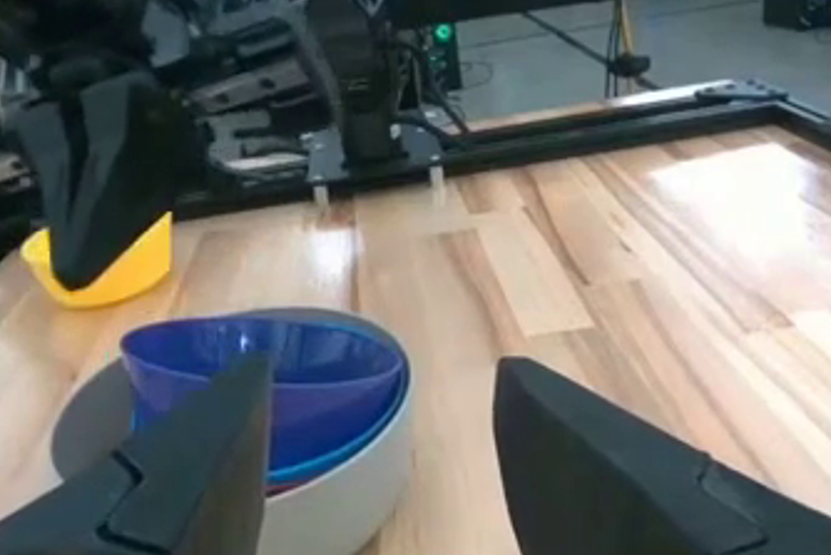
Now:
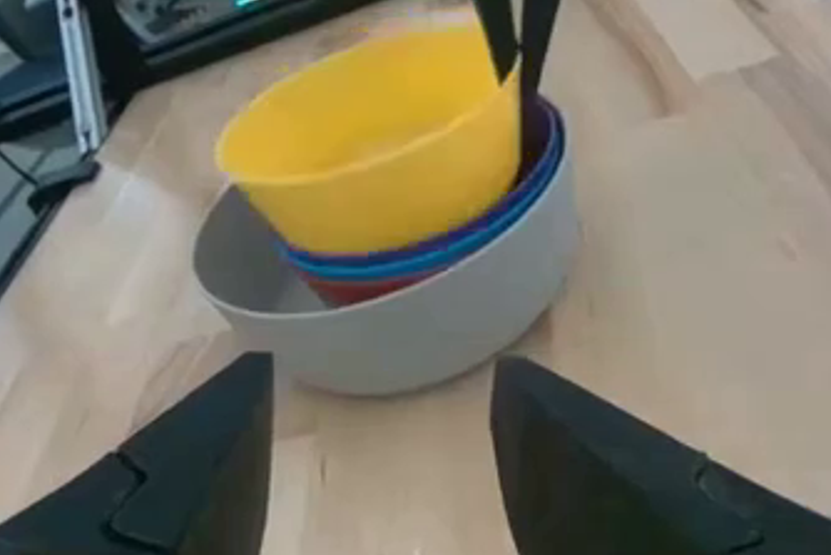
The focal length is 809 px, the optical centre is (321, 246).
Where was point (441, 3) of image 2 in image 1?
[318, 221]
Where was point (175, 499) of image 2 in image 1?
on the gripper
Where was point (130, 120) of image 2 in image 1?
[2, 276]
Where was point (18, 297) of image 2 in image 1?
out of view
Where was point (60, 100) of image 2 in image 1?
out of view
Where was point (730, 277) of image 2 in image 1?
hidden
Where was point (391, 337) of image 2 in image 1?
hidden
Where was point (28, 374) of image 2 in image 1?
out of view
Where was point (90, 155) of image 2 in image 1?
out of view
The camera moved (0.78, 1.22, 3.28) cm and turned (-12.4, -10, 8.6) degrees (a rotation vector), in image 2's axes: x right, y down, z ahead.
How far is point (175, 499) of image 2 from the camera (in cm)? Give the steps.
Same point in image 1: it moves with the camera, so can't triangulate
Estimated depth ≈ 6.5 cm
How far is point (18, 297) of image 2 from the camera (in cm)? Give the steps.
Same point in image 1: out of view, so can't triangulate
Estimated depth ≈ 51.6 cm
